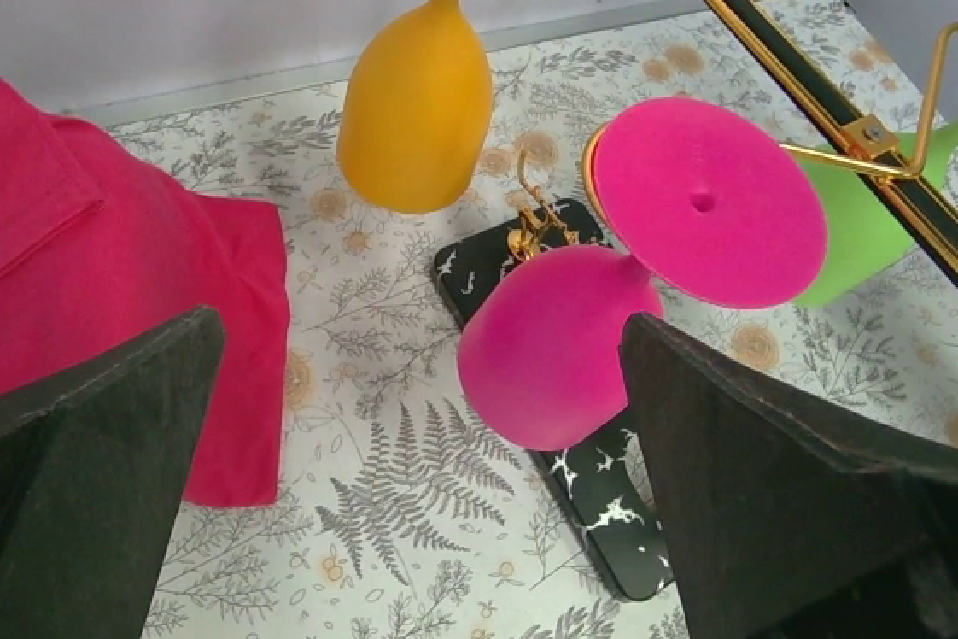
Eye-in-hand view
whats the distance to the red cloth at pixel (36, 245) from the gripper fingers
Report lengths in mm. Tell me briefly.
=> About 265mm straight-line.
